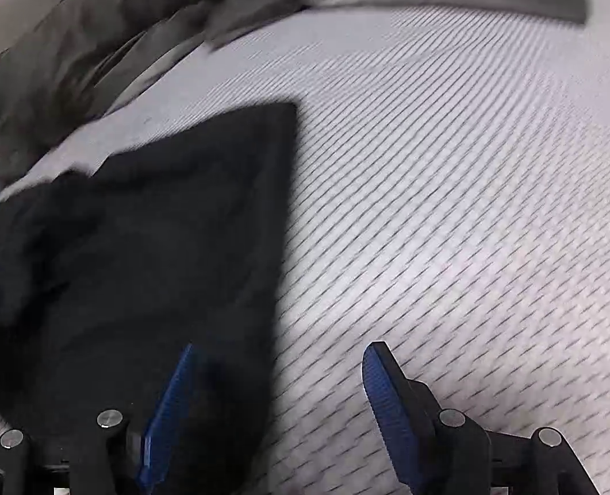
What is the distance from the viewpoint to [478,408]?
0.111m

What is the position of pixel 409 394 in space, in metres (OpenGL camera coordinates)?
(0.028, -0.038, -0.083)

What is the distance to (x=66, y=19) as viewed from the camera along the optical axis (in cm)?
48.9

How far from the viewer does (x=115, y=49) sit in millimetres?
557

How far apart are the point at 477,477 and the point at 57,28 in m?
0.858

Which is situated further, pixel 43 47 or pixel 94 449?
pixel 43 47

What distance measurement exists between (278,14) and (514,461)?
2.083 ft

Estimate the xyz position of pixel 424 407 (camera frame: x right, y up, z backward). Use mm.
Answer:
(31, -39, -78)

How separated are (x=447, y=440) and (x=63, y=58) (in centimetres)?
80.4

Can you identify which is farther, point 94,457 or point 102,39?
point 102,39

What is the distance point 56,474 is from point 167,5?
786 mm

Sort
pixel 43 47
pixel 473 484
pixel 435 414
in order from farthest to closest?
pixel 43 47
pixel 435 414
pixel 473 484

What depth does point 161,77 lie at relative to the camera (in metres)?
0.568

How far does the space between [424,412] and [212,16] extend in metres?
0.708

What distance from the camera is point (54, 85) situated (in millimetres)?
525

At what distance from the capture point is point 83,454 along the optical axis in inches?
2.17

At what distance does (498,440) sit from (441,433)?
0.62 inches

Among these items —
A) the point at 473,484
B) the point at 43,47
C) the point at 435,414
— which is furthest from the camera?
the point at 43,47

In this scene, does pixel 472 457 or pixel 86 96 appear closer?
pixel 472 457

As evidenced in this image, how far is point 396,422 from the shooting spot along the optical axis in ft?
0.257

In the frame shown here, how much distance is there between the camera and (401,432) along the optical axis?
0.074m

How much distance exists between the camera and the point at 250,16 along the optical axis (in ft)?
1.659

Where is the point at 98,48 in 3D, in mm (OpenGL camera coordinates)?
(-400, 408, -534)
